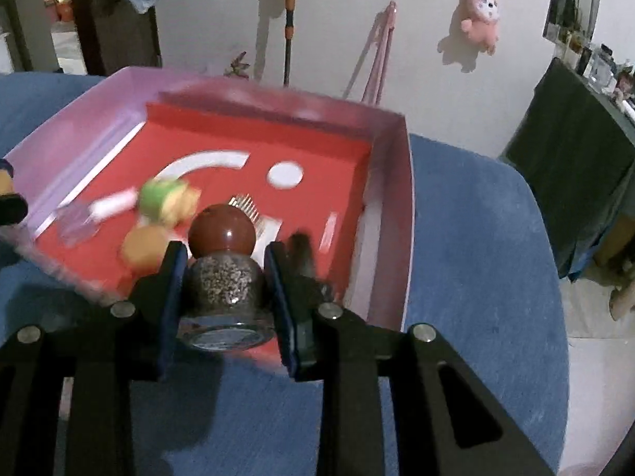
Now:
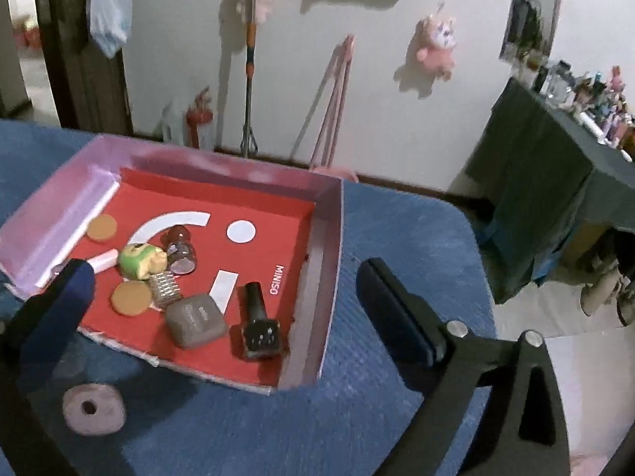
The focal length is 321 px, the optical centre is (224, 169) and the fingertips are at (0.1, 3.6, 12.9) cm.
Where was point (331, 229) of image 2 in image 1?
[391, 177]
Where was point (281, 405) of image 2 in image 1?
[319, 396]
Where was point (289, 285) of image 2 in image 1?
[344, 238]
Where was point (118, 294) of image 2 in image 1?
[131, 240]
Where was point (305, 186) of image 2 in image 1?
[361, 124]
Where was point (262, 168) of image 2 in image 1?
[310, 103]
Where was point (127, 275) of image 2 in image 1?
[145, 212]
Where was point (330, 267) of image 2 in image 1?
[395, 218]
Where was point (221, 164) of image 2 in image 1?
[262, 100]
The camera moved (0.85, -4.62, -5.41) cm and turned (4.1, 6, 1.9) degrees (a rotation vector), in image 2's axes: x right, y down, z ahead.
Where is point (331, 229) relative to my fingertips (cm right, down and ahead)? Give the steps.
Same point in image 1: (391, 177)
Lens distortion: too large to triangulate
Depth by eye: about 31.1 cm
Right of the camera: about 10.9 cm
Down from the camera: about 6.1 cm
From the fingertips = (right, down, depth) - fingertips = (10.9, 6.1, 31.1) - (0.1, 3.6, 12.9) = (10.8, 2.5, 18.2) cm
Between the fingers? no
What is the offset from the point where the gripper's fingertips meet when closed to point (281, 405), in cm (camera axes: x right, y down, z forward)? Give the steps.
Same point in image 1: (319, 396)
Lens distortion: too large to triangulate
Depth by eye: about 20.9 cm
Right of the camera: about 4.7 cm
Down from the camera: about 19.6 cm
From the fingertips = (right, down, depth) - fingertips = (4.7, 19.6, 20.9) - (0.1, 3.6, 12.9) = (4.6, 16.0, 8.0) cm
Between the fingers? no
